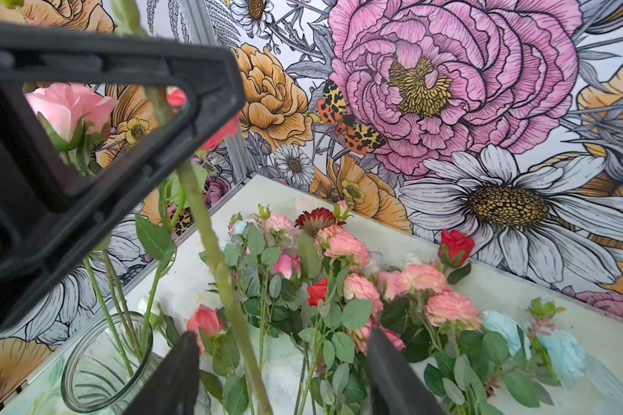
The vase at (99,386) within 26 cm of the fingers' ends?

No.

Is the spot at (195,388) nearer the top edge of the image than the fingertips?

No.

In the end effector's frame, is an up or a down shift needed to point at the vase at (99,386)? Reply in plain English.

In the gripper's own frame, the vertical direction toward the vase at (99,386) is down.

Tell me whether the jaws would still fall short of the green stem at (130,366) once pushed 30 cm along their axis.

No.

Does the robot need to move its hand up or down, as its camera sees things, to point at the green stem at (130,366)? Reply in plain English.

In this camera frame, the fingers aim at the green stem at (130,366) once they move down.

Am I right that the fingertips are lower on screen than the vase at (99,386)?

No.

